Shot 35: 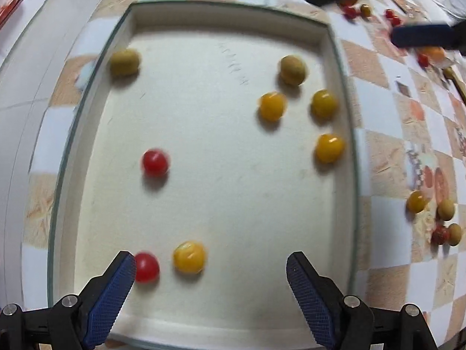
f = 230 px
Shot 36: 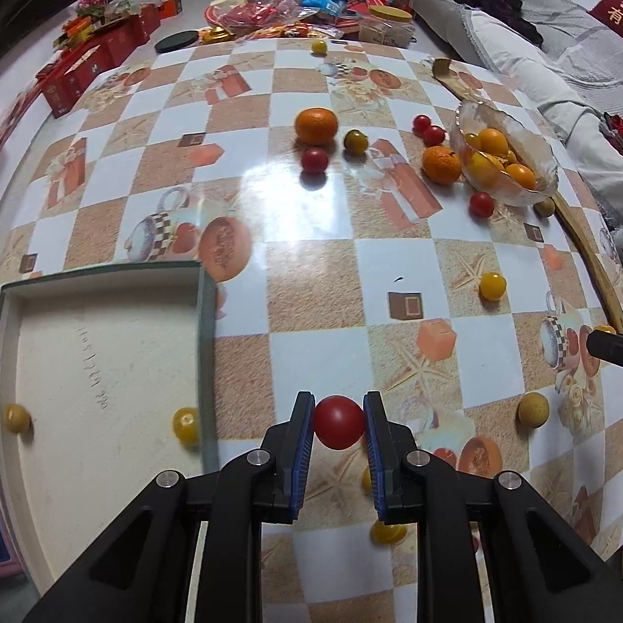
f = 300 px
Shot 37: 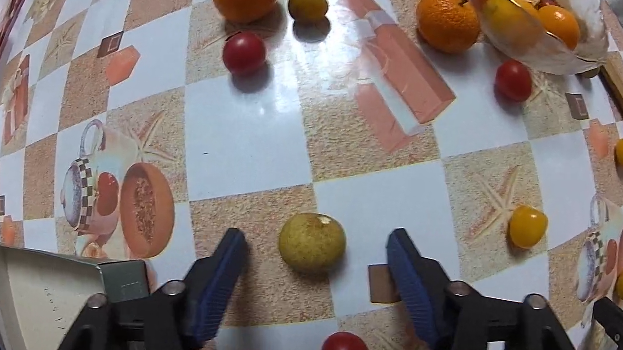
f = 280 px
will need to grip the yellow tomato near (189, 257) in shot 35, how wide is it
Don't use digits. Two centimetres
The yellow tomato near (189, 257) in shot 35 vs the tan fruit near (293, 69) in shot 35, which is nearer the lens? The yellow tomato
